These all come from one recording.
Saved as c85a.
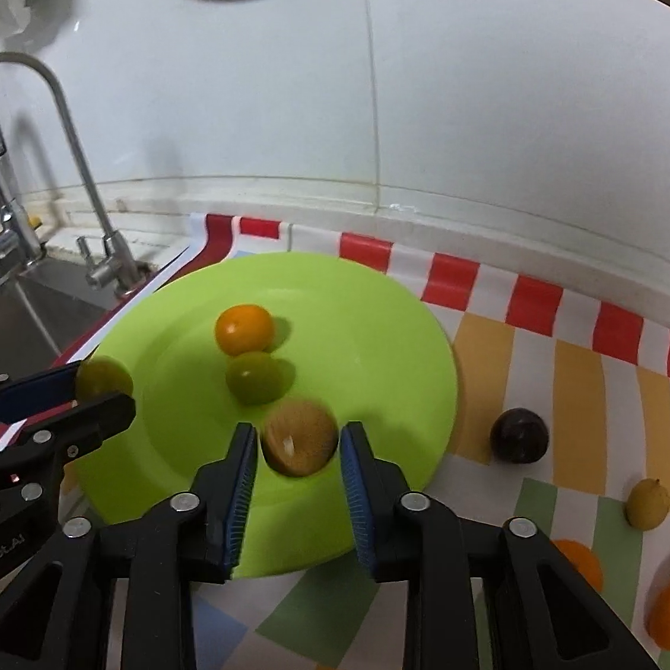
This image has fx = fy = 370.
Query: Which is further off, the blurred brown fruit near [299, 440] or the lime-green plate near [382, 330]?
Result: lime-green plate
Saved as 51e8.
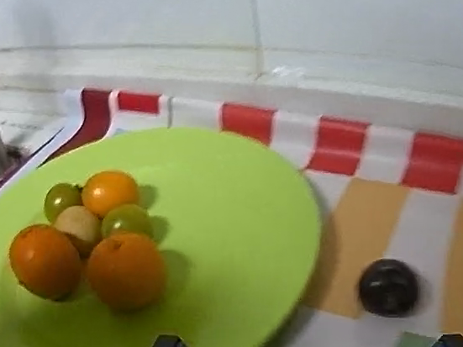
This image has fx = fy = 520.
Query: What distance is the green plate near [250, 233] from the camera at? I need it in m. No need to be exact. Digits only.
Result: 0.28
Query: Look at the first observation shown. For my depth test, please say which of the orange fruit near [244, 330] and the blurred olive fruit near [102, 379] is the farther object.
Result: orange fruit
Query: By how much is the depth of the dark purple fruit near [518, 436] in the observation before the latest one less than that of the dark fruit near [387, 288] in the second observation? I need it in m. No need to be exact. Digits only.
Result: 0.09
